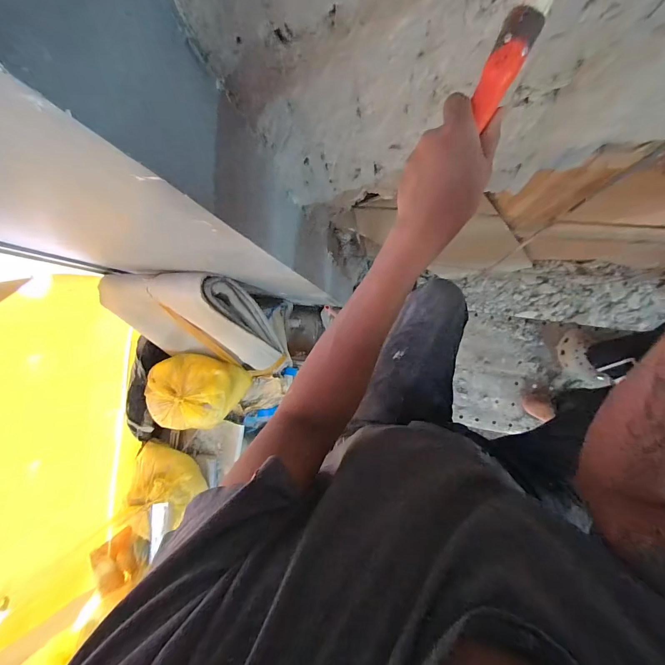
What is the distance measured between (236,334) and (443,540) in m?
1.10

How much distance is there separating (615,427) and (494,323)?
0.79 m

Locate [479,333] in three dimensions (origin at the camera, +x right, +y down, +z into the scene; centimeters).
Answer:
(45.9, 0.2, 100.7)

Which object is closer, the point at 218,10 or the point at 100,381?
the point at 218,10

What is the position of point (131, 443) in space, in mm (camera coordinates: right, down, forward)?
(-766, 421, 1227)

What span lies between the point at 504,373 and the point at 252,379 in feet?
3.09

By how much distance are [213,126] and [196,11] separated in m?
0.10

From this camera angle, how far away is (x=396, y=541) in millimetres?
223

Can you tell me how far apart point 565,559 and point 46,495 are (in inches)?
51.83

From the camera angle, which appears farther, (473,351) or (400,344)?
(473,351)

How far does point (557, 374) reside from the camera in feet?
3.19

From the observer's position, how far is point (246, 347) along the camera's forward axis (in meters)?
1.30

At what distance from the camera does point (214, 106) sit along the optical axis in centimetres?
38.4

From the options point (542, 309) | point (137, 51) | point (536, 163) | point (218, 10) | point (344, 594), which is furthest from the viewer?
point (542, 309)

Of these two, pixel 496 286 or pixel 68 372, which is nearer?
pixel 68 372

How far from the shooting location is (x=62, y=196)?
819 millimetres

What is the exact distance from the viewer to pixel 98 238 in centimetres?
92.1

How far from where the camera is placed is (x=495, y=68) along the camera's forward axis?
0.27 m

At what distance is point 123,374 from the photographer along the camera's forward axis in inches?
46.07

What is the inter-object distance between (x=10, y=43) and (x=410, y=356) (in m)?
0.56

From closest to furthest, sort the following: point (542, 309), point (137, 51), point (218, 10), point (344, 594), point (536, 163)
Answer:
point (344, 594) < point (137, 51) < point (218, 10) < point (536, 163) < point (542, 309)

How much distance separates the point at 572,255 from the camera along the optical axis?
1677 mm

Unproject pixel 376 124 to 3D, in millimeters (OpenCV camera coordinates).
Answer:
(71, -335, 519)
